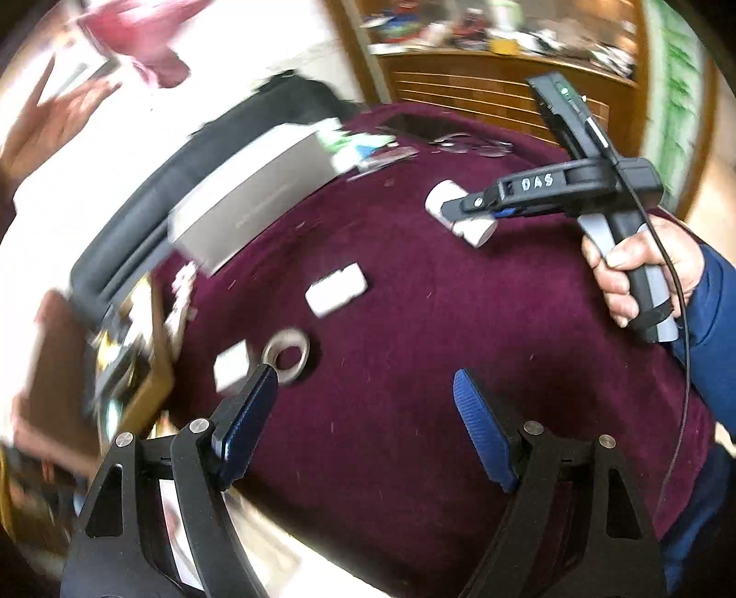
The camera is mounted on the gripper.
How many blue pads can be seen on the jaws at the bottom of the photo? There are two blue pads.
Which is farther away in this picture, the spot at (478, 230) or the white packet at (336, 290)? The white packet.
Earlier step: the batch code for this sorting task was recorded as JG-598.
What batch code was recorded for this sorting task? Batch code JG-598
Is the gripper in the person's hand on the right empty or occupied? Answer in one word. Occupied
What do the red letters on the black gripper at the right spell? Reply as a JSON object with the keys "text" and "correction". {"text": "DAS", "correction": "The letters are white, not red."}
